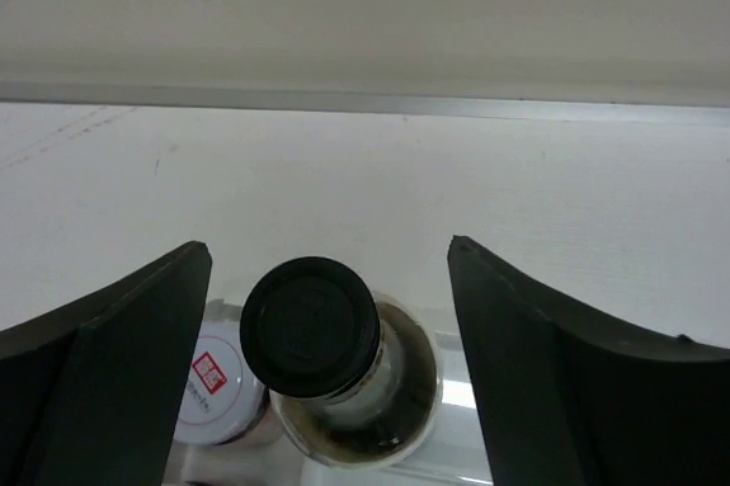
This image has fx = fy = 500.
**Question:** Figure out the distance from the fingertips to the black cap. Use a full sentence.
**Answer:** The distance from the fingertips to the black cap is 4.1 cm.

